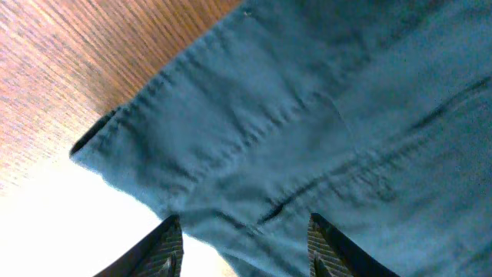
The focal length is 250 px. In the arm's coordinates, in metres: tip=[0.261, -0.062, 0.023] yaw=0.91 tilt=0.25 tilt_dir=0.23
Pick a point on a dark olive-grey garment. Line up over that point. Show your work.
Dark olive-grey garment: at (317, 111)
Going straight down, the gripper lands at: (232, 170)
Offset right in the picture ≈ 0.040 m
Offset up in the picture ≈ 0.027 m
Picture right, in the arm's axes = (cos(yaw), sin(yaw)) = (cos(0.91), sin(0.91)) = (0.614, 0.790)
Picture up, in the arm's axes = (-sin(yaw), cos(yaw)) = (-0.790, 0.614)
Move = offset right * picture right + offset up * picture up = 0.040 * (0.614, 0.790) + 0.027 * (-0.790, 0.614) = (0.003, 0.048) m
Target = tip + move = (0.261, -0.062) + (0.003, 0.048) = (0.264, -0.014) m
Length of the move = sqrt(0.003^2 + 0.048^2) = 0.048 m
Lined up before the move (within 0.02 m)? 0.048 >= 0.02, so no
